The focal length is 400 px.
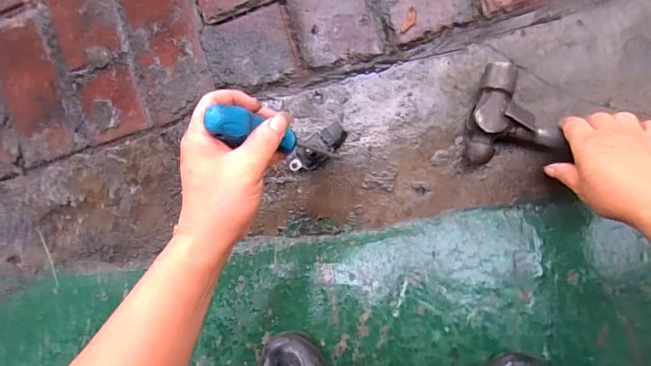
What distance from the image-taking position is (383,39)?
0.521 metres

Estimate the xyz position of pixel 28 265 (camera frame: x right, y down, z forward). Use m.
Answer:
(-0.465, 0.130, 0.618)

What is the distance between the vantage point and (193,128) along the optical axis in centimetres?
30.9

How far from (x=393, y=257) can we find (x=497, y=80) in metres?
0.249

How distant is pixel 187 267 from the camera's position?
28.9 centimetres

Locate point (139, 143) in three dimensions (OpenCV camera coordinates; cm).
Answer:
(-27.3, -5.8, 58.0)

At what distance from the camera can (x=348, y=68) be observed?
1.740 ft

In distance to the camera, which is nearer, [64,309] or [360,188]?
[360,188]

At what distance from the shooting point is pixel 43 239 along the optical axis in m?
0.611

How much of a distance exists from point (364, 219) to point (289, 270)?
124 millimetres

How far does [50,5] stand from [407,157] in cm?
57.1

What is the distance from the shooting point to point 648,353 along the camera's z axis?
0.456 metres

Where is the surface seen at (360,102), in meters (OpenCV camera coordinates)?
(0.046, -0.107, 0.531)

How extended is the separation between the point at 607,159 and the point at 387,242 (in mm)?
255

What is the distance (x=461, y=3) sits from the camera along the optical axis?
503 millimetres

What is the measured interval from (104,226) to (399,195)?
44.0 centimetres

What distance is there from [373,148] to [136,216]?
0.364m

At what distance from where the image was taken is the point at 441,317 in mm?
495

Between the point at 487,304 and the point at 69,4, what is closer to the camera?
the point at 487,304

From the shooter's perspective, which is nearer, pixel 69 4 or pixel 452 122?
pixel 452 122

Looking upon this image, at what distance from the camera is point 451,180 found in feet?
1.703
